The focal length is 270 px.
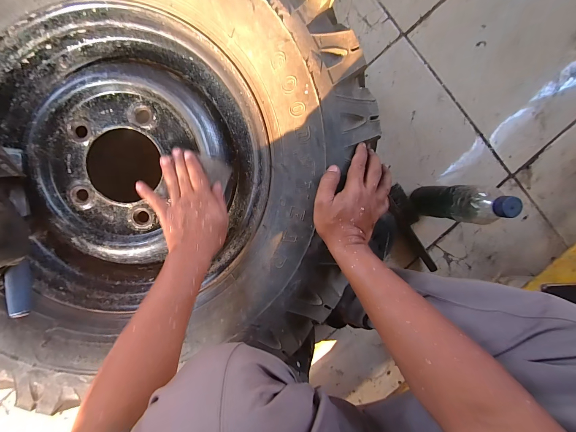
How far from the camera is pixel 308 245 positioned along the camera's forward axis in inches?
15.25

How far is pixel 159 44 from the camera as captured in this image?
41.2 cm

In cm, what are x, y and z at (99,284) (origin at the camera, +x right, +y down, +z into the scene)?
(-30.8, 11.1, 43.4)

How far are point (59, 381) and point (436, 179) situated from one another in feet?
2.555

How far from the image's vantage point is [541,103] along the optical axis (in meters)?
0.605

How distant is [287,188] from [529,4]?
2.294 feet

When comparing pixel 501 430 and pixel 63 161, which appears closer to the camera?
pixel 501 430

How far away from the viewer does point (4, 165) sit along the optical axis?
0.362 meters

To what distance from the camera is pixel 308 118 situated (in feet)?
1.212

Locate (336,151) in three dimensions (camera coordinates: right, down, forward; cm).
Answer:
(6.9, -9.2, 37.9)

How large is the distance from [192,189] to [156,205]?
5.6 cm

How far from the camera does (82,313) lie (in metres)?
0.397

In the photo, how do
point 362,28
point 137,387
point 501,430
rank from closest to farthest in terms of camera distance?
point 501,430 → point 137,387 → point 362,28

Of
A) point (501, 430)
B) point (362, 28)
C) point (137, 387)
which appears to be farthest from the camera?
point (362, 28)

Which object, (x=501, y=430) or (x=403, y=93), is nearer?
(x=501, y=430)

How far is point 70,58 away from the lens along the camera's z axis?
0.412 metres

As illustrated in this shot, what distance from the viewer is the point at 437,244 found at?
0.627 meters

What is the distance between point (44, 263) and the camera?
1.365 feet

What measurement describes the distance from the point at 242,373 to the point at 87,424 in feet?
0.540

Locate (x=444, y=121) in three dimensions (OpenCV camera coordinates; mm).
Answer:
(350, -211, 594)

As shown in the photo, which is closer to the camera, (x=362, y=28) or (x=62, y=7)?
(x=62, y=7)

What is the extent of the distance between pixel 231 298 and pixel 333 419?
7.82 inches

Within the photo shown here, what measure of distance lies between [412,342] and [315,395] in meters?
0.115
